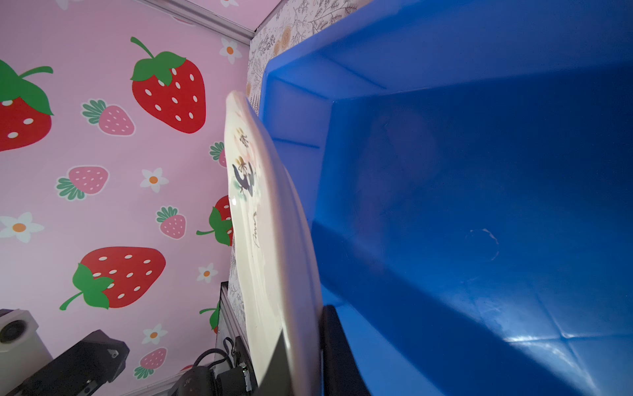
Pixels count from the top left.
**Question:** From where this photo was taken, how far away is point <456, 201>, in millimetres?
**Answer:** 167 mm

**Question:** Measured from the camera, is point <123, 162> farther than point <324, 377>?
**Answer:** yep

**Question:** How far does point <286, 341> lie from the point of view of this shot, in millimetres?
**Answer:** 67 mm

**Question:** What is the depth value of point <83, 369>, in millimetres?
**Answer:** 288 mm

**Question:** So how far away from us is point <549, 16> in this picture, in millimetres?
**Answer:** 98 mm

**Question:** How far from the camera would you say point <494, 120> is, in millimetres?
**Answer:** 150 mm

